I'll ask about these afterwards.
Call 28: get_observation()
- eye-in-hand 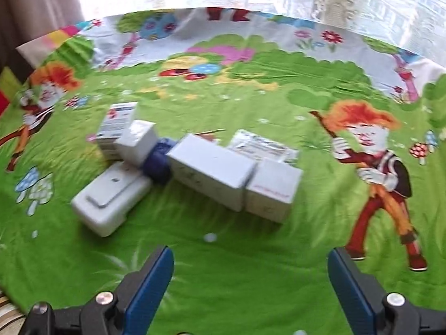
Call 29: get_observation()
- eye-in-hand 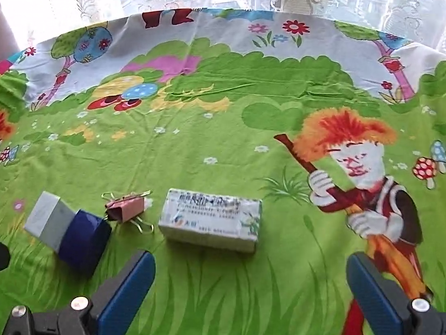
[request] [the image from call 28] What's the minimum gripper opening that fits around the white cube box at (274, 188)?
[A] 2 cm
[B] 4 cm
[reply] B
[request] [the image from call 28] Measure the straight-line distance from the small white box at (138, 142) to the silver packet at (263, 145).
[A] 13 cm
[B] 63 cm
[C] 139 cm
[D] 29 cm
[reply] A
